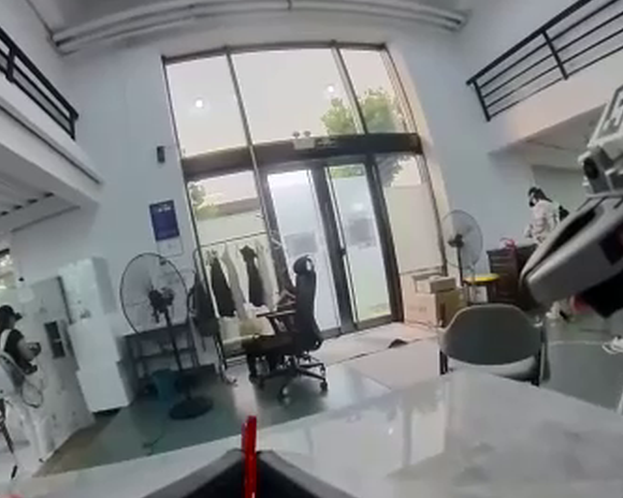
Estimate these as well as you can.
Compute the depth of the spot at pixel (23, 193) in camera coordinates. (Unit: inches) Approx. 85.8 inches.
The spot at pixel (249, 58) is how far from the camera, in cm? Approx. 386.2 centimetres.
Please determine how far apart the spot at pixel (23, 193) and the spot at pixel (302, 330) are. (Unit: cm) Approx. 335.7 centimetres.
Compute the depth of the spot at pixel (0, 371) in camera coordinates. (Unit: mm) Approx. 1370 millimetres.
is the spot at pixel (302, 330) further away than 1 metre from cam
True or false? True.
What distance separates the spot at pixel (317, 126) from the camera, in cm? Approx. 398.0 centimetres.
